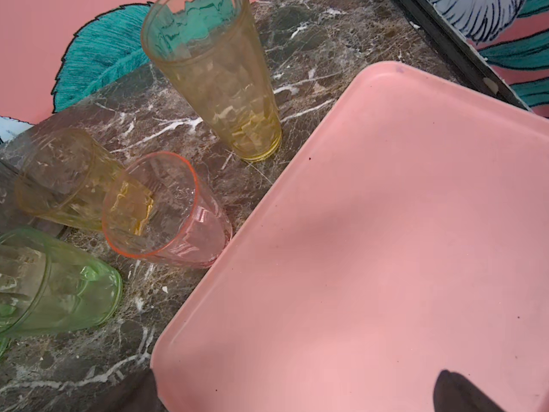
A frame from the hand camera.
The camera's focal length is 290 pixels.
If the image is turned a quarter turn counterclockwise, does the tall amber tumbler at (x=214, y=73) end up lower or higher than the short amber tumbler at (x=63, y=180)?
higher
To turn away from the short amber tumbler at (x=63, y=180), should the wrist camera pan left or right?
right
